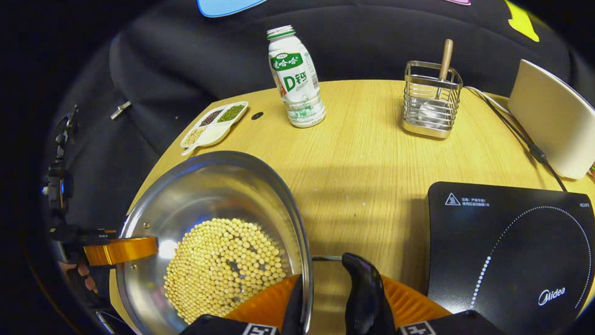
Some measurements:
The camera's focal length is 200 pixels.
More than 420 millimetres between the camera and the white drink bottle seen at (296, 76)? (yes/no)
no
Calculate the distance from the surface at (426, 162) to the steel pot seen at (210, 191). A rough figure will do. Spell it out.
two hundred eighty millimetres
Out of the surface at (502, 203) and the surface at (426, 162), which one is the farther away?
the surface at (426, 162)
quick q: the surface at (458, 177) farther from cam than the surface at (351, 151)? (yes/no)
no
distance from camera to the wooden table seen at (365, 167)? A rough figure will do. Spell it out.
two hundred forty-eight millimetres
Straight-line distance, the wooden table seen at (365, 167) to the white drink bottle seen at (296, 76)? A rough figure will do. Spell it out.
one hundred seventy-eight millimetres
